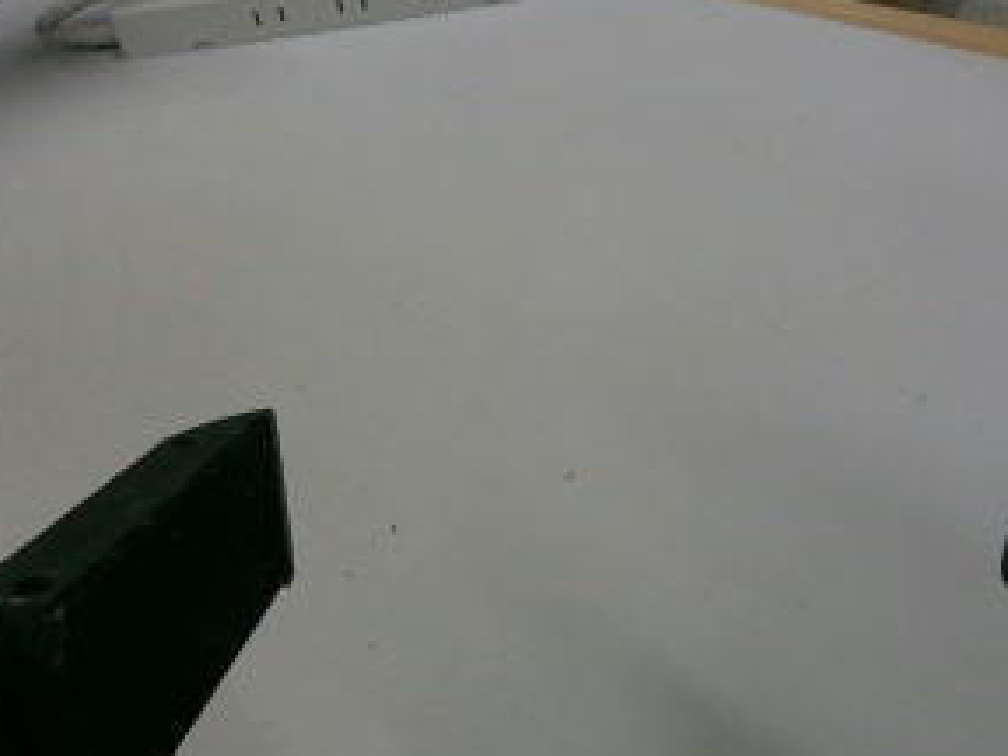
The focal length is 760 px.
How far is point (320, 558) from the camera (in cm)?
17.6
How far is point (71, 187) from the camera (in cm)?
30.6
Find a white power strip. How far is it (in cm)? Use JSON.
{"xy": [187, 8], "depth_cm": 38.8}
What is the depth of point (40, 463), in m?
0.20
